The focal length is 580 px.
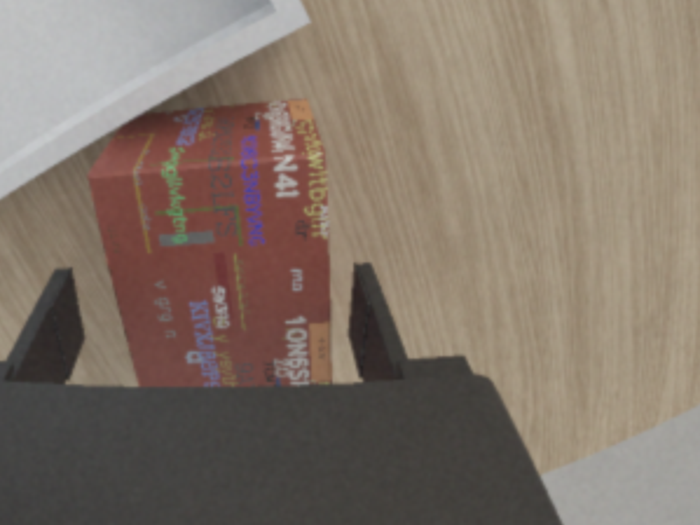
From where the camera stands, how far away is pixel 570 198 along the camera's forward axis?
20.7 cm

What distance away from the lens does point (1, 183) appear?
0.141 metres

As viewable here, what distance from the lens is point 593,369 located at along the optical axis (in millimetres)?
256

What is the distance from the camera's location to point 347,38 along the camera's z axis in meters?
0.166

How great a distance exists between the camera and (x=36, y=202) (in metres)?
0.176

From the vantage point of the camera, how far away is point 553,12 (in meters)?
0.171

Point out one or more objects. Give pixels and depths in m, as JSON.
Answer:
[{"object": "box", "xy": [218, 244], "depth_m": 0.137}]

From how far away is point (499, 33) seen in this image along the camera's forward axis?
17.2 cm
